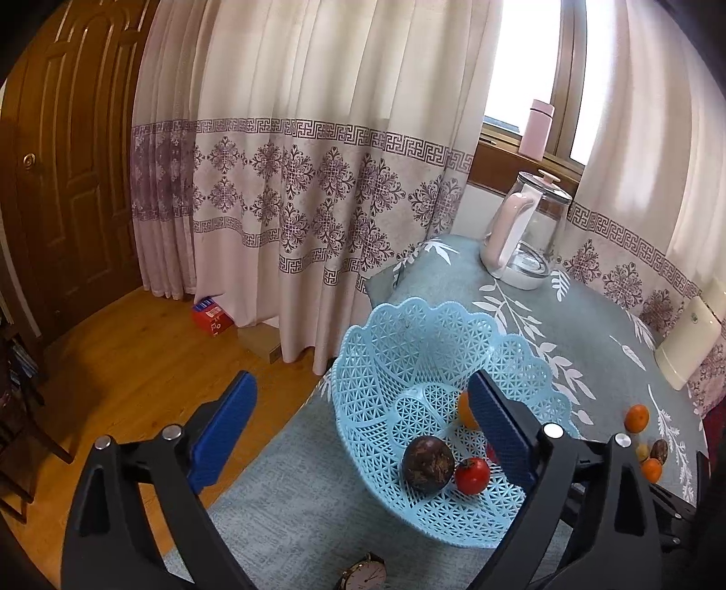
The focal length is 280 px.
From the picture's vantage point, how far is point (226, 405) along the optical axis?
0.084 metres

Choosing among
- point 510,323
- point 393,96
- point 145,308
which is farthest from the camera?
point 145,308

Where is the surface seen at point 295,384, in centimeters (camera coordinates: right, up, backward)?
(-25.1, -34.1, -103.3)

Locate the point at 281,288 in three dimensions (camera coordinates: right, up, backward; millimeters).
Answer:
(-256, 28, -880)

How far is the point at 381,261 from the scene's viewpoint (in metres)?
0.737

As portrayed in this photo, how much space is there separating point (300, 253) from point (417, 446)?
2.334 feet

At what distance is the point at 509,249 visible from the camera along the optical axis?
41.3 cm

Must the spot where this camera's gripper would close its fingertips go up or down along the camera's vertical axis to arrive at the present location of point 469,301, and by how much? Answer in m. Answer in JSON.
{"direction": "up", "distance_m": 0.029}

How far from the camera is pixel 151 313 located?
115.3cm

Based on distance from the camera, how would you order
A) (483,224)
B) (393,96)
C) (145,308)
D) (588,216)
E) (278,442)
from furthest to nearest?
1. (145,308)
2. (483,224)
3. (393,96)
4. (588,216)
5. (278,442)

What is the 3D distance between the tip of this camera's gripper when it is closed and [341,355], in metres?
0.052

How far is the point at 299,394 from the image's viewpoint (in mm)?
1002

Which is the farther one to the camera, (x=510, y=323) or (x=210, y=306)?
(x=210, y=306)

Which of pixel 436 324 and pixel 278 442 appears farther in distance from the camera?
pixel 436 324

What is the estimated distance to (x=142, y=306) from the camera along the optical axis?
1178mm

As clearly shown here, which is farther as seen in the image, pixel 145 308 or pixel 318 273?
pixel 145 308

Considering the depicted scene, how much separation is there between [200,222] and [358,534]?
1120mm

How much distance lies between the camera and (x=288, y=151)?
2.158 ft

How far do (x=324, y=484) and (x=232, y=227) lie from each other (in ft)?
3.356

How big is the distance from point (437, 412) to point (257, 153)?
86.1 cm

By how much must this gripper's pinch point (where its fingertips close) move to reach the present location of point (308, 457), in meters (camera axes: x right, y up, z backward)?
(-0.037, -0.081, -0.046)

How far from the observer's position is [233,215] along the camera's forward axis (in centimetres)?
95.8

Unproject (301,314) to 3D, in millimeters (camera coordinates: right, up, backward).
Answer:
(-206, -61, -958)

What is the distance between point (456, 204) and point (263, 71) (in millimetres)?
695

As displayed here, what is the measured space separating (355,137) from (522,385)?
614mm

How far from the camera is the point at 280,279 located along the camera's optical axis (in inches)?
33.88

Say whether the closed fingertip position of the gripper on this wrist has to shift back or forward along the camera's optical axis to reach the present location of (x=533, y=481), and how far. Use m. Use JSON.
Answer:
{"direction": "back", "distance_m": 0.076}
